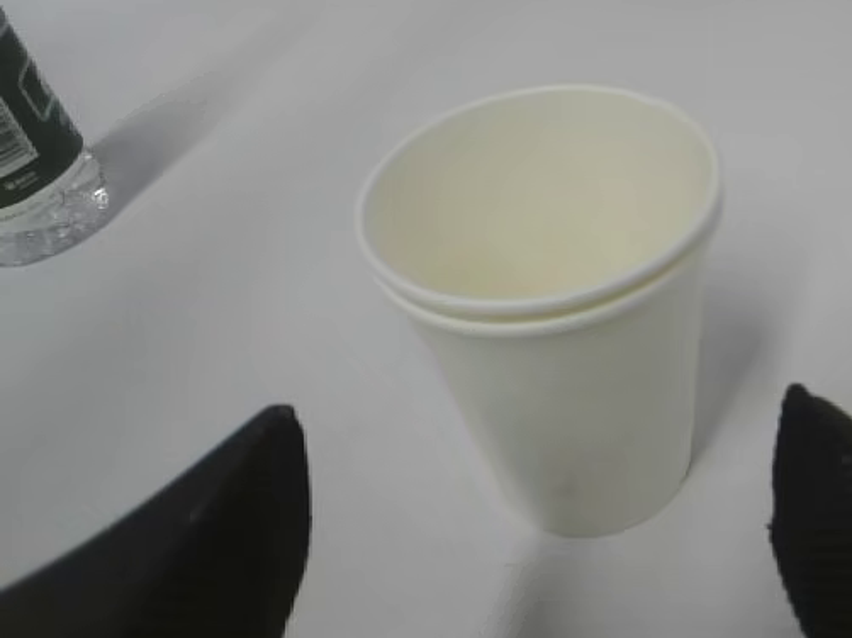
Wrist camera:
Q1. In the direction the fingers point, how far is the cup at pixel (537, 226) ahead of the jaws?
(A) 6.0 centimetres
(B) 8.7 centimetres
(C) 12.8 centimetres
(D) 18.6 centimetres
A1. (B)

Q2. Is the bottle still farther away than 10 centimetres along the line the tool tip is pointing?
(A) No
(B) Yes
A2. (B)

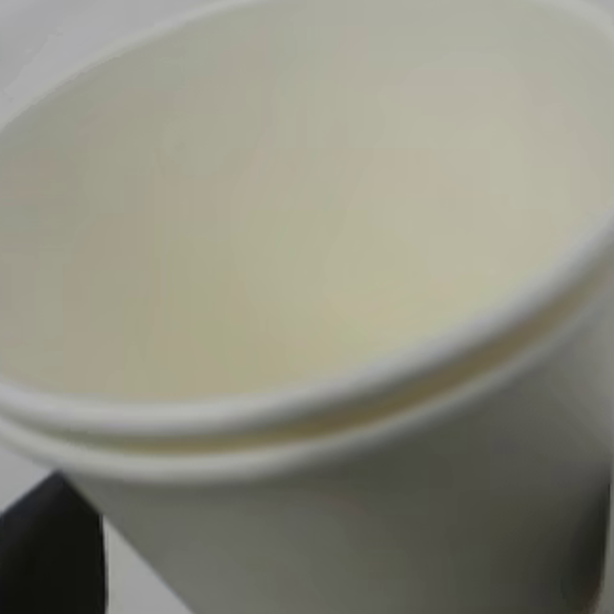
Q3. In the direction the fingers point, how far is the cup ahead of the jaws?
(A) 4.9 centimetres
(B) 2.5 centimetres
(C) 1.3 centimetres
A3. (B)

